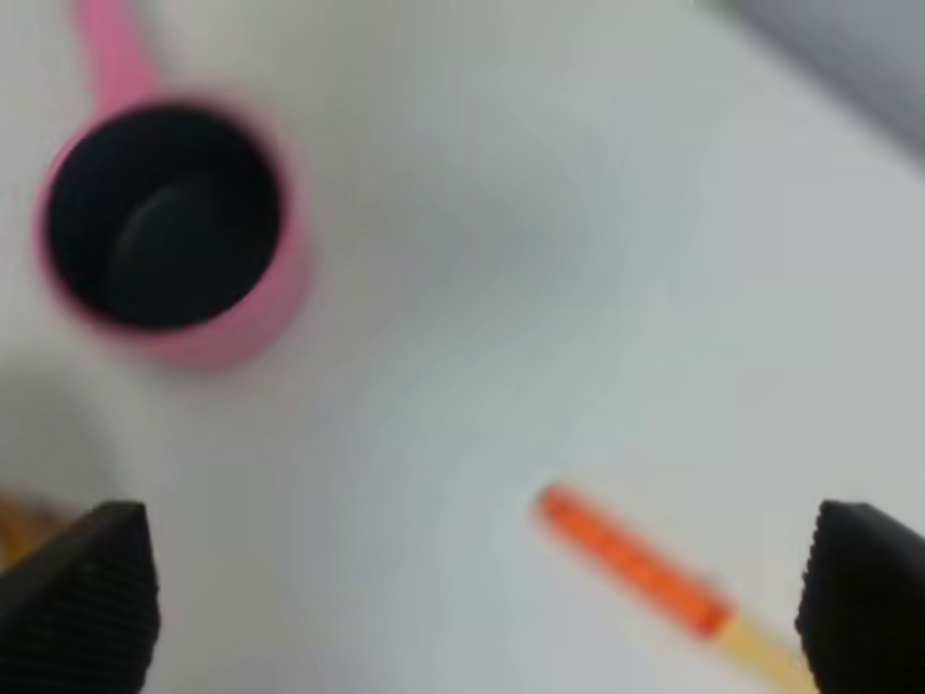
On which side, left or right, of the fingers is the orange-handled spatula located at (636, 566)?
Right.
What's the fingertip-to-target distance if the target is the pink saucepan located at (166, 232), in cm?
Around 26.4 centimetres.
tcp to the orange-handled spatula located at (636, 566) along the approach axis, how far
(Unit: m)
Around 0.163 metres.
